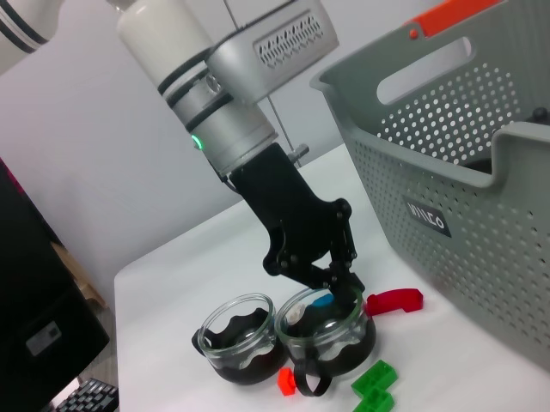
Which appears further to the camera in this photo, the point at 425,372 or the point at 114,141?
the point at 114,141

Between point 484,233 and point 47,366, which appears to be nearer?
point 484,233

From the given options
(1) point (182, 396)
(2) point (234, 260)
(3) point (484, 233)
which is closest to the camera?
(3) point (484, 233)

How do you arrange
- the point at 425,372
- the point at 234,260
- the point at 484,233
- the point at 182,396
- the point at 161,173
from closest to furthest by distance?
the point at 484,233
the point at 425,372
the point at 182,396
the point at 234,260
the point at 161,173

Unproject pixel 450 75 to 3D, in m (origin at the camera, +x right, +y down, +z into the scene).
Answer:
(0.179, -0.141, 0.552)

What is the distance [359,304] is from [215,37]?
0.54 meters

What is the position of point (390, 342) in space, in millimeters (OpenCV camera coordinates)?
(92, 112, 439)

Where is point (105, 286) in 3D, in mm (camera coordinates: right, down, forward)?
(-285, 127, 852)

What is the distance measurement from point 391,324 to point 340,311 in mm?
60

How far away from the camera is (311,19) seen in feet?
1.16

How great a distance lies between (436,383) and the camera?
15.12 inches

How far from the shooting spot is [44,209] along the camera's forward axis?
796 millimetres

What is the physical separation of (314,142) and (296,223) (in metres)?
0.52

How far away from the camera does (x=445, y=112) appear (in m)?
0.56

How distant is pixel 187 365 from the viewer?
534 mm

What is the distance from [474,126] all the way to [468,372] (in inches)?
11.54

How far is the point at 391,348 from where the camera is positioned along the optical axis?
1.417 feet

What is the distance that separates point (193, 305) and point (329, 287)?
0.25 m

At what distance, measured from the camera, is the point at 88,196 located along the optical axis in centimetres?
81.0

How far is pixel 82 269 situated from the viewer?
2.754ft

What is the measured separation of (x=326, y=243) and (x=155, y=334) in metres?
0.29

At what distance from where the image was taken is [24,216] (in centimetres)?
73.9

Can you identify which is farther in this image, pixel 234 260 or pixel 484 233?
pixel 234 260
